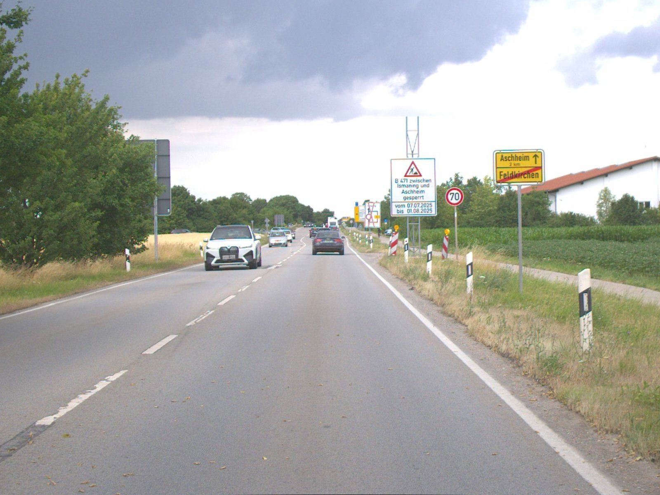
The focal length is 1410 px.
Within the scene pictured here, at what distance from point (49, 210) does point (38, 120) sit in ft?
24.7

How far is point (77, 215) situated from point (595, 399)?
33.4 metres

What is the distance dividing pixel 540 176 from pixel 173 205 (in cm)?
4018

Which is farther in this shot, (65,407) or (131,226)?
(131,226)

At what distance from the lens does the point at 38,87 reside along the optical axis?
36.3 meters

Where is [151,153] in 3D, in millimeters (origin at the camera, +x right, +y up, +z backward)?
(-6743, 3534, -53415)

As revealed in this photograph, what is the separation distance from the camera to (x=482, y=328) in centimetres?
2057

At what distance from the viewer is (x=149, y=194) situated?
53.5m

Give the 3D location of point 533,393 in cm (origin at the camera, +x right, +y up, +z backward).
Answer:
(192, -136, -1327)

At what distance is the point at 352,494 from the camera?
8056 millimetres

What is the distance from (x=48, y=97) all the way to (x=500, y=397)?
25.4 m

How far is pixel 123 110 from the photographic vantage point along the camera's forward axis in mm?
45021

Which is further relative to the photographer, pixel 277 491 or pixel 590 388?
pixel 590 388

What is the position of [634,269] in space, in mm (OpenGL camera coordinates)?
(9931, -711, -46025)

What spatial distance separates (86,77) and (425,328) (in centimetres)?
2537

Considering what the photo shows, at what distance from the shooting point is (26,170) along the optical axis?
34.6 metres

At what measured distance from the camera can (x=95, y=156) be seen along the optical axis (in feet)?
146

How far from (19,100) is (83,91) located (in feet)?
29.7

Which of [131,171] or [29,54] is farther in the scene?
[131,171]

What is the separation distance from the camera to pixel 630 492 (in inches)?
323

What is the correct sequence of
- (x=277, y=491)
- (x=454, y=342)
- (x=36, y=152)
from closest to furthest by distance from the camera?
1. (x=277, y=491)
2. (x=454, y=342)
3. (x=36, y=152)

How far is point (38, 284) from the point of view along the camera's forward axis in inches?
1513

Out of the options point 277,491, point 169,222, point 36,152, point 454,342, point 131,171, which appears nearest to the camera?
point 277,491
